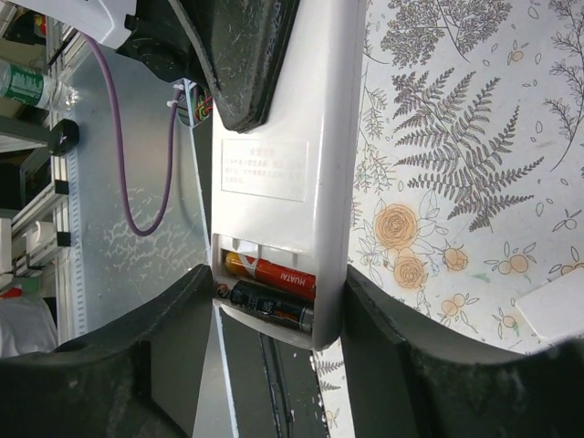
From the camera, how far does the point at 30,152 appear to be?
2.524m

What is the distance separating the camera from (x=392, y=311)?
96 mm

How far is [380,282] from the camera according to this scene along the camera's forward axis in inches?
13.90

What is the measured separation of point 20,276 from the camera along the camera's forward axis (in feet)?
2.763

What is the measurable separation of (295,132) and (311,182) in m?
0.015

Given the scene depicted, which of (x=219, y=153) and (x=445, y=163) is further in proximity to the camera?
(x=445, y=163)

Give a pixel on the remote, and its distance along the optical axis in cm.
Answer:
(287,137), 11.9 cm

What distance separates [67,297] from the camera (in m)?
0.722

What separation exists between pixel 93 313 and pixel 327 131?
26.49 inches

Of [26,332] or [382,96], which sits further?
[26,332]

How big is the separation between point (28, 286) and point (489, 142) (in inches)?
38.95

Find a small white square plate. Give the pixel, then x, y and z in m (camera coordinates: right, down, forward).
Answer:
(568, 304), at (0.184, 0.057, 0.266)

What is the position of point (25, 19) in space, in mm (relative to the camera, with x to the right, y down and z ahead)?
(-828, -619, 1185)

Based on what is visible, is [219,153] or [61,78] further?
[61,78]

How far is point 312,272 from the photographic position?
121 millimetres

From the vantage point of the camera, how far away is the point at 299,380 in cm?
39.3

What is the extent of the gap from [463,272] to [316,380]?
17.4 cm

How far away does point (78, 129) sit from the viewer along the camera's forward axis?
758 mm

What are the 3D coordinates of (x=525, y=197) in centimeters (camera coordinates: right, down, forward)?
(16.9, -1.6, 29.2)
